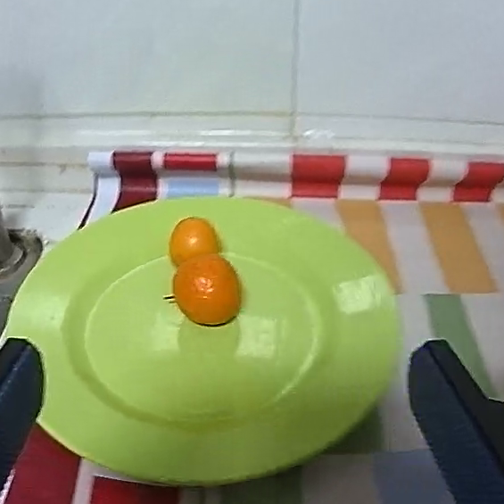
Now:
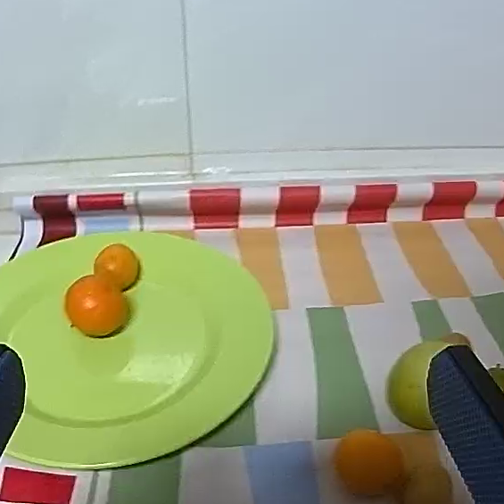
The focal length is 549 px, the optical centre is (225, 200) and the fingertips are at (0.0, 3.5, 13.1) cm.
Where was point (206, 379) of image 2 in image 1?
[324, 374]
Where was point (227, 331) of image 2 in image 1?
[344, 317]
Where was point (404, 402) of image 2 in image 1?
out of view
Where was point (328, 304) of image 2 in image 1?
[445, 291]
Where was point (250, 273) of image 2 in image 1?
[364, 251]
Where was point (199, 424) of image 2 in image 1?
[320, 427]
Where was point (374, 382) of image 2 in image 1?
[501, 383]
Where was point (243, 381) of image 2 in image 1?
[369, 377]
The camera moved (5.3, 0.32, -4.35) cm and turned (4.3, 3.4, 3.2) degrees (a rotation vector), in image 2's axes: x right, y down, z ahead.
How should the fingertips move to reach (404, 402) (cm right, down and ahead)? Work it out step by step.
Same point in image 1: out of view, so can't triangulate
Depth by eye: about 27.1 cm
Right of the camera: about 9.7 cm
Down from the camera: about 10.9 cm
Offset = (right, down, depth) - fingertips = (9.7, 10.9, 27.1) - (0.0, 3.5, 13.1) = (9.7, 7.4, 14.0) cm
Would closing now pinch that exact spot? no
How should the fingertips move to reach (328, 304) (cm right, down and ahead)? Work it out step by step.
Same point in image 1: (445, 291)
Lens distortion: too large to triangulate
Depth by eye: about 38.1 cm
Right of the camera: about 7.3 cm
Down from the camera: about 7.4 cm
Offset = (right, down, depth) - fingertips = (7.3, 7.4, 38.1) - (0.0, 3.5, 13.1) = (7.3, 3.9, 25.0) cm
Would closing now pinch that exact spot? no
